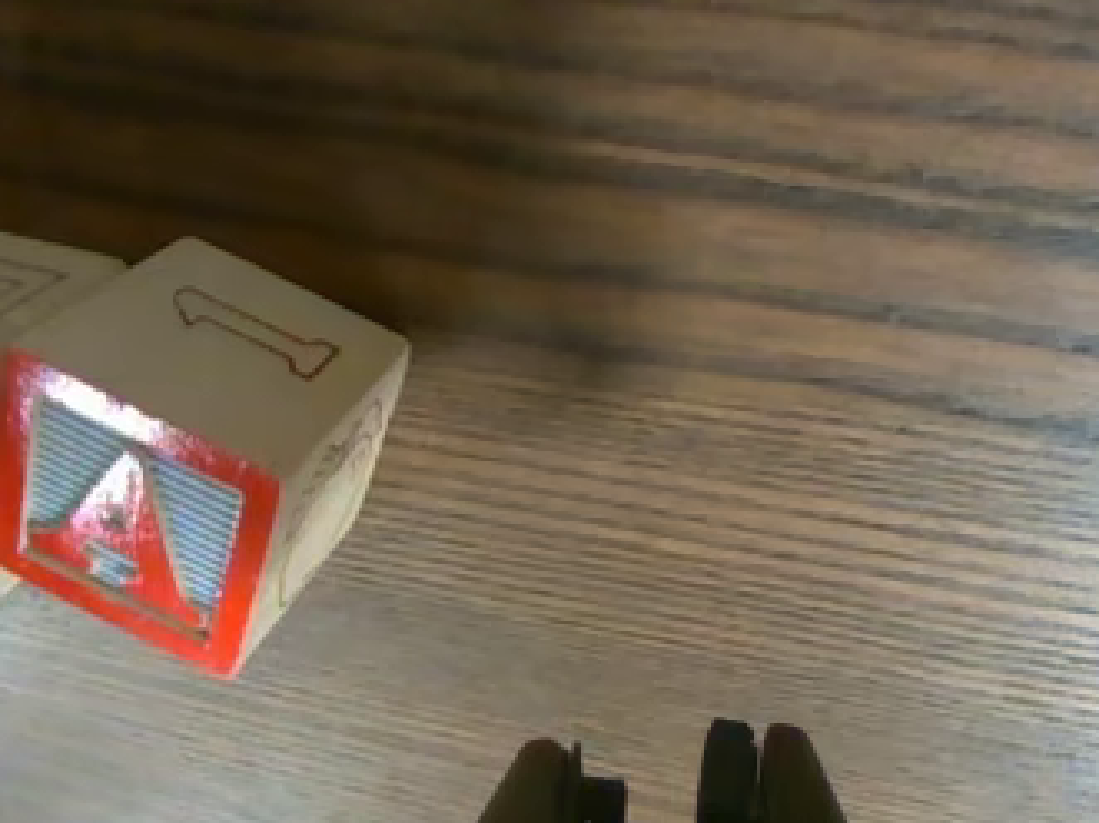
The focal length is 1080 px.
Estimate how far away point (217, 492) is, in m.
0.10
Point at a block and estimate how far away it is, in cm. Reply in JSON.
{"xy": [200, 389], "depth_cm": 10.3}
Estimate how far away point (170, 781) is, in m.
0.18
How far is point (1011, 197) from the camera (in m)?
0.10
